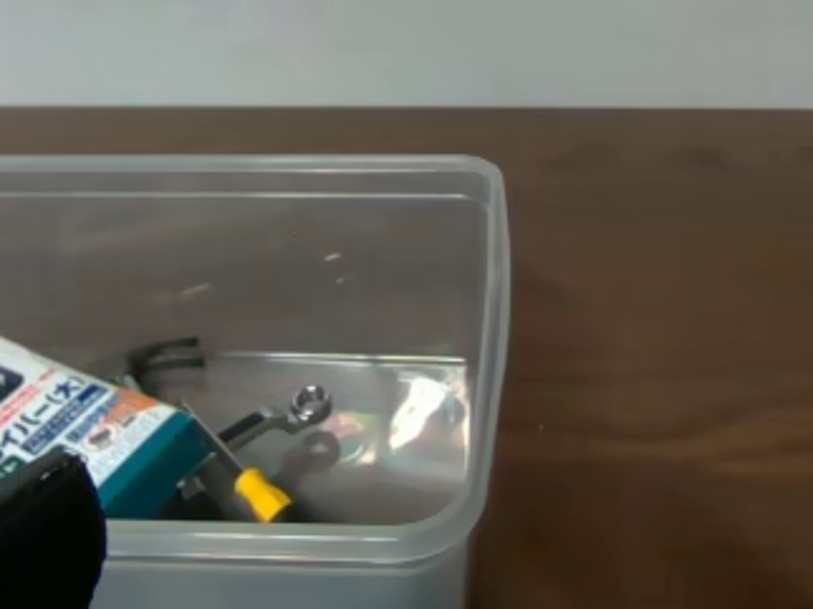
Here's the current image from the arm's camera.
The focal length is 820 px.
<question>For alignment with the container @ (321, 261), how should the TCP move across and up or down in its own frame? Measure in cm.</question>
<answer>left by 6.6 cm, down by 9.5 cm</answer>
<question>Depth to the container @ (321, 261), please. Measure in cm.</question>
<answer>35.9 cm</answer>
